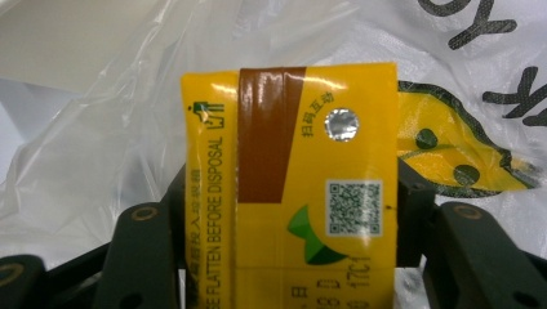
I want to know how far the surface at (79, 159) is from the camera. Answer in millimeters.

About 166 mm from the camera.

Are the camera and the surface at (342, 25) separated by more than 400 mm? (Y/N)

N

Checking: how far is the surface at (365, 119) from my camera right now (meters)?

It's roughly 0.064 m from the lens.

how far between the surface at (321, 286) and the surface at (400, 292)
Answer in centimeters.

10.9 cm

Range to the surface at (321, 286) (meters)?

The camera is 0.065 m from the surface at (321, 286).

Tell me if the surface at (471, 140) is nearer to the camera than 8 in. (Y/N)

Y

